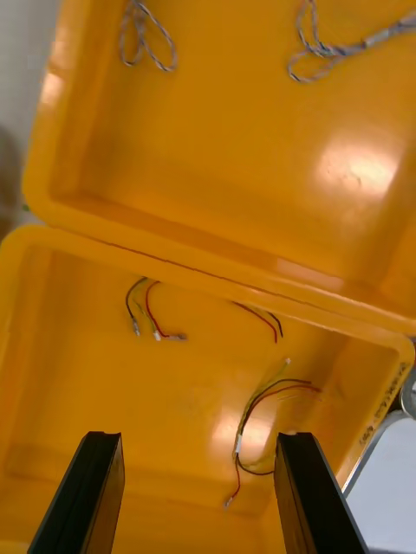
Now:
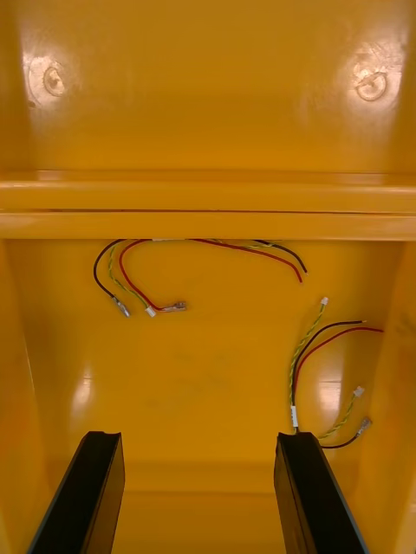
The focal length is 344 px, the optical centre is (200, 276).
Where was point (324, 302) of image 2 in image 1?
[287, 361]
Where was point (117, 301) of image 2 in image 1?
[134, 321]
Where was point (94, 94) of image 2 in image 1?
[175, 165]
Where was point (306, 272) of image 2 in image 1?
[282, 336]
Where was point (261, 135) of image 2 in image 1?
[281, 233]
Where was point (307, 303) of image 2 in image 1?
[274, 359]
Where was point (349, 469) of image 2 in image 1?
[265, 494]
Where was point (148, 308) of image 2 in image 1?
[156, 333]
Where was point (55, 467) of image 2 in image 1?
[19, 451]
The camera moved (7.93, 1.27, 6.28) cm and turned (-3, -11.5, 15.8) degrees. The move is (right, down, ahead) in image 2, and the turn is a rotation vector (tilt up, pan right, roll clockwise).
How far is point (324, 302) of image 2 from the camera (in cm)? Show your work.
In image 1: (287, 361)
Lens distortion: small
With the camera's turn undone = (287, 361) rotated by (3, 11.5, -15.8) degrees = (383, 310)
Parallax in x = 383 - 324 = 59 px
Pixels from centre = 383 - 200 = 183 px
Depth = (focal length × move right - pixels from centre × move ahead) / parallax = (344 × 7.93 - 183 × 6.28) / 59 = (2727.92 - 1149.24) / 59 = 1578.68 / 59 = 26.8 cm
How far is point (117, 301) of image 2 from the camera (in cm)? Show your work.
In image 1: (134, 321)
Lens distortion: small
With the camera's turn undone = (134, 321) rotated by (3, 11.5, -15.8) degrees = (215, 309)
Parallax in x = 215 - 117 = 98 px
Pixels from centre = 215 - 200 = 15 px
Depth = (focal length × move right - pixels from centre × move ahead) / parallax = (344 × 7.93 - 15 × 6.28) / 98 = (2727.92 - 94.2) / 98 = 2633.72 / 98 = 26.9 cm
